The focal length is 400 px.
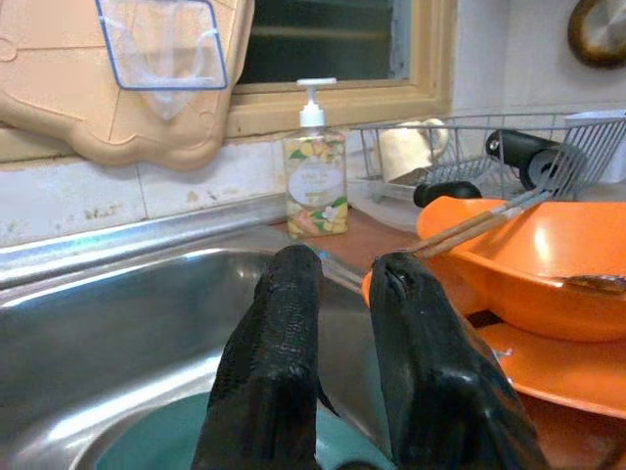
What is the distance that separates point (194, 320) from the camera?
0.456 m

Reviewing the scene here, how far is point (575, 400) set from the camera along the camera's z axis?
176 mm

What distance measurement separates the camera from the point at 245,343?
66 millimetres

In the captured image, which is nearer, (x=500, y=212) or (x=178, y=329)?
(x=500, y=212)

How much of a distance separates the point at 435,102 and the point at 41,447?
30.06 inches

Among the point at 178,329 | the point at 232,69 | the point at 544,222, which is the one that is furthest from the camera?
the point at 232,69

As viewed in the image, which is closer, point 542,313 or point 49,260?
point 542,313

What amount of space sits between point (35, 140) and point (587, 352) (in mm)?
535

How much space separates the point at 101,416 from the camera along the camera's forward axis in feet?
1.321

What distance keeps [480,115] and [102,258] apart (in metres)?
0.689

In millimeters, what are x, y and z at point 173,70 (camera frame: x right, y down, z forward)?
(-159, -184, 439)

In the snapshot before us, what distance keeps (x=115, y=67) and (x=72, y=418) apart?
14.00 inches

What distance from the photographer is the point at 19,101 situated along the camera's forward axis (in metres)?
0.399

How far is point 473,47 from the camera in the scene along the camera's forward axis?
761mm

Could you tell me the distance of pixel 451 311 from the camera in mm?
71

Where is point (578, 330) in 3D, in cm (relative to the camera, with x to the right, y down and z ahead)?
(14.8, 5.4, 22.1)

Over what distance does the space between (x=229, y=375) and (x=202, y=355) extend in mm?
438

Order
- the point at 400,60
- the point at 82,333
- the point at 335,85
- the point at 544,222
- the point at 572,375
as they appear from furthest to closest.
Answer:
1. the point at 400,60
2. the point at 335,85
3. the point at 82,333
4. the point at 544,222
5. the point at 572,375

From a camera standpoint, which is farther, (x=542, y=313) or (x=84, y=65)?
(x=84, y=65)

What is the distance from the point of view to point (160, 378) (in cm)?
44.4

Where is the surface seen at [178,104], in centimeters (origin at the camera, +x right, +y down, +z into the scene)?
(-16.3, -15.4, 46.5)

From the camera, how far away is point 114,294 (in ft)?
1.347

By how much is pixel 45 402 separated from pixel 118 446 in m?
0.160
